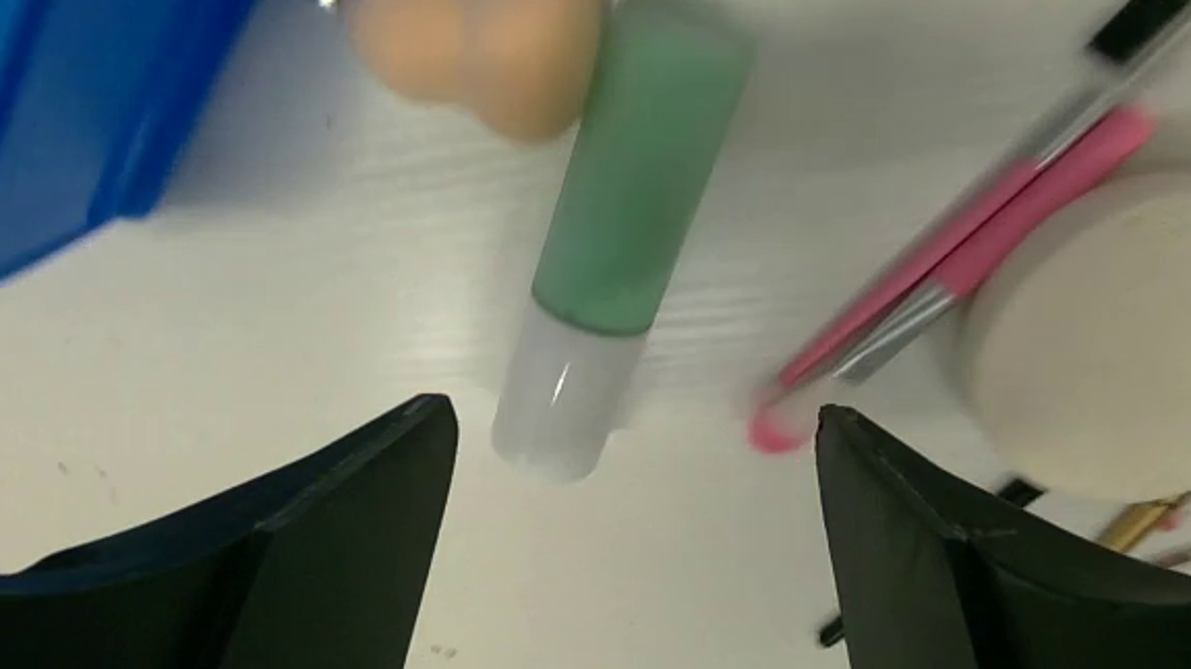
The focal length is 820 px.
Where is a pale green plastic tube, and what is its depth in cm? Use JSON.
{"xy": [638, 187], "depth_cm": 17.6}
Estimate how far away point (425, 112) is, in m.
0.20
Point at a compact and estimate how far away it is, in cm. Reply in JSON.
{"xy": [1129, 353], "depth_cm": 19.5}
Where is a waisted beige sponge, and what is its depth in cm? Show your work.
Pixel: (473, 32)
Opposite edges: (350, 39), (598, 44)
Apparent size = sqrt((598 - 350)**2 + (44 - 39)**2) = 248 px
True size ~ 5.3 cm
Distance = focal length * true size / apparent size = 820 * 5.3 / 248 = 17.5 cm
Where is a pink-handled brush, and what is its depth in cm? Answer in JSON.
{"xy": [993, 226], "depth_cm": 19.8}
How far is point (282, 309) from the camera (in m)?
0.22
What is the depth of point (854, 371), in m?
0.22
